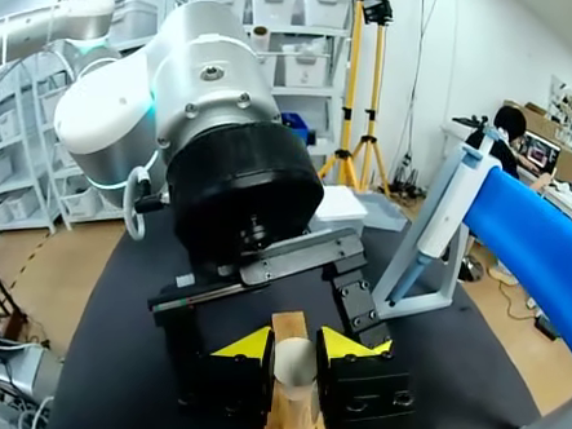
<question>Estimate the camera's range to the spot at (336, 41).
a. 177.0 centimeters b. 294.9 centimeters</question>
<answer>a</answer>
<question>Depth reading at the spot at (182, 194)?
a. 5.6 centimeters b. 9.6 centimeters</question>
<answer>b</answer>
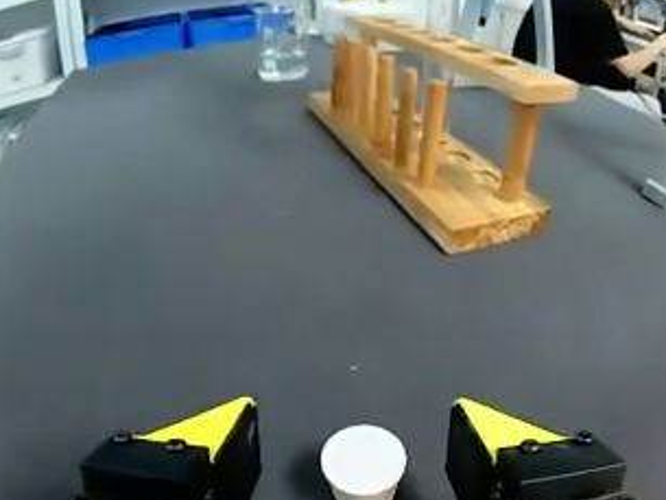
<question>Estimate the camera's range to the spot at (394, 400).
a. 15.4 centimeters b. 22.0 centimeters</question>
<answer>a</answer>
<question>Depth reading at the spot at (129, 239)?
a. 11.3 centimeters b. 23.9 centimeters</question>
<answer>b</answer>
